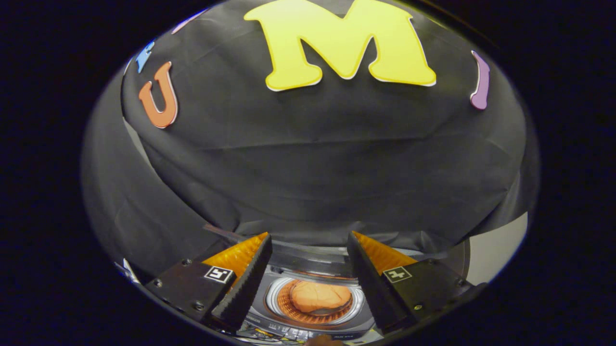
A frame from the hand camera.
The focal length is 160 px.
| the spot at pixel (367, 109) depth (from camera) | 31.1cm |
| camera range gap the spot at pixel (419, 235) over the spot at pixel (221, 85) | 34.1cm |
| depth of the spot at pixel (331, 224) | 72.8cm |
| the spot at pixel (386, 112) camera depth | 30.8cm |
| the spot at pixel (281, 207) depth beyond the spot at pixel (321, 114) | 34.4cm |
